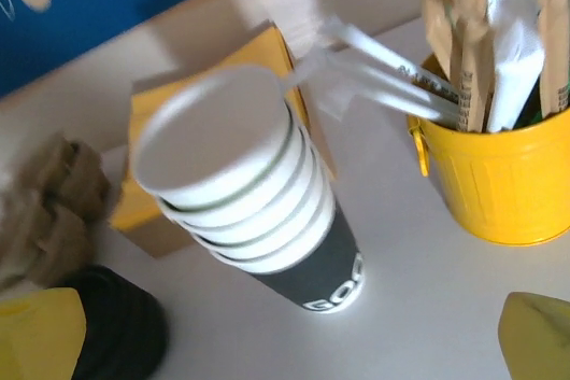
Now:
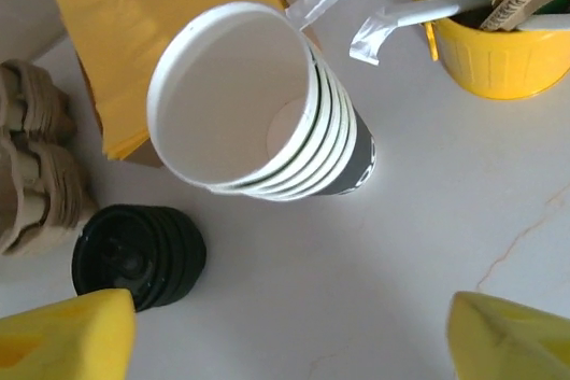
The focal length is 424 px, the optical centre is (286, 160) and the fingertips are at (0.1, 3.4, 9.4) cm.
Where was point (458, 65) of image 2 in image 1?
[450, 187]
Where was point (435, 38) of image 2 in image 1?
[424, 152]
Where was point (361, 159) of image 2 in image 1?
[340, 266]
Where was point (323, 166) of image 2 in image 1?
[283, 227]
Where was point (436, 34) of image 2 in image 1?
[426, 149]
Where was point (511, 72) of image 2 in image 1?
[499, 198]
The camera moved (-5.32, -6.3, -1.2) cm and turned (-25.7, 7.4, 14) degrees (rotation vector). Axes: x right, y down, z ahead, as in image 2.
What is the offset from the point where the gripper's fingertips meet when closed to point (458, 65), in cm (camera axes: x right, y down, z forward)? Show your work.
Match in image 1: (450, 187)
Lens distortion: small
Without the rotation = (450, 187) rotated by (25.7, -7.4, -14) degrees = (379, -45)
Disparity in y = -45 − 65 = -110 px
Pixels from centre = -45 − 160 = -205 px
Depth = (focal length × move down − pixels from centre × move ahead) / disparity = (424 × (-6.3) − (-205) × (-1.2)) / (-110) = (-2671.2 − 246) / (-110) = -2917.2 / (-110) = 26.5 cm
Right of the camera ≈ 10.9 cm
Down from the camera ≈ -6.0 cm
From the fingertips = (right, down, depth) − fingertips = (10.9, -6.0, 26.5) − (0.1, 3.4, 9.4) = (10.8, -9.4, 17.1) cm
Between the fingers? no
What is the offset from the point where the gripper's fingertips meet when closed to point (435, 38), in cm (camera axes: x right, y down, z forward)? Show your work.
Match in image 1: (424, 152)
Lens distortion: small
Without the rotation = (424, 152) rotated by (25.7, -7.4, -14) degrees = (348, -80)
Disparity in y = -80 − 38 = -118 px
Pixels from centre = -80 − 160 = -240 px
Depth = (focal length × move down − pixels from centre × move ahead) / disparity = (424 × (-6.3) − (-240) × (-1.2)) / (-118) = (-2671.2 − 288) / (-118) = -2959.2 / (-118) = 25.1 cm
Right of the camera = (x − centre x) × depth / focal length = (435 − 286) × 25.1 / 424 = 8.8 cm
Down from the camera = (y − centre y) × depth / focal length = (38 − 160) × 25.1 / 424 = -7.2 cm
From the fingertips = (right, down, depth) − fingertips = (8.8, -7.2, 25.1) − (0.1, 3.4, 9.4) = (8.7, -10.6, 15.7) cm
Between the fingers? no
